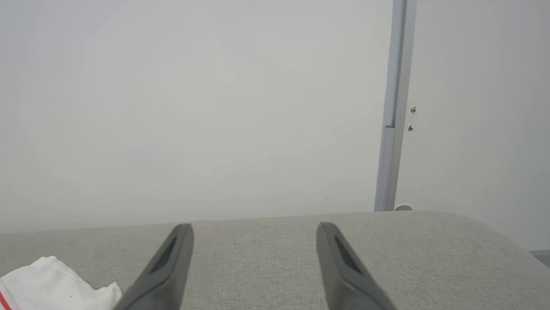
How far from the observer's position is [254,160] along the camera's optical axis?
0.629 m

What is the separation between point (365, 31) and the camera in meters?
0.581

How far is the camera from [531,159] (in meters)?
0.733

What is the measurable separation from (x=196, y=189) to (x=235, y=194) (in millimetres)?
84

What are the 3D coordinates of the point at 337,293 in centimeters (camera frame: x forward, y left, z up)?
(8.1, -1.7, -3.8)

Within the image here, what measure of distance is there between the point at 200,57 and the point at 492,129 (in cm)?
63.9

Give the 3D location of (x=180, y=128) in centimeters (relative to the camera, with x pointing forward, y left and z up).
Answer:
(59.7, 18.9, 5.2)

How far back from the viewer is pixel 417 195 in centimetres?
73.6

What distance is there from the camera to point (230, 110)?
59.7cm

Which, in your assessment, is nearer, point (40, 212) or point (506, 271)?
point (506, 271)

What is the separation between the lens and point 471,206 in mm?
755

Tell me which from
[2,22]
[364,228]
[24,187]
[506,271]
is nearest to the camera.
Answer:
[506,271]

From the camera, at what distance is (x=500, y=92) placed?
26.86 inches

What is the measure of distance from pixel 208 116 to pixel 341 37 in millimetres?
285

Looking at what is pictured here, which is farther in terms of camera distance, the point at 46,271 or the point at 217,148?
the point at 217,148

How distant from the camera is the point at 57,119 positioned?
22.35 inches

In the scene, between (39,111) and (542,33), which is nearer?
(39,111)

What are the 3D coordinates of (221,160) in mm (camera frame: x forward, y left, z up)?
(622, 110, -12)

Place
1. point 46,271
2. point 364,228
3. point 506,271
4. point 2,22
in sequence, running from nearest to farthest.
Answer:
point 46,271, point 506,271, point 364,228, point 2,22

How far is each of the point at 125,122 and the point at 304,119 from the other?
35.6cm

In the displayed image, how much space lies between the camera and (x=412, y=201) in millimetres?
739

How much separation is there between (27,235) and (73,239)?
0.109 metres

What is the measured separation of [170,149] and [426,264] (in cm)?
48.0
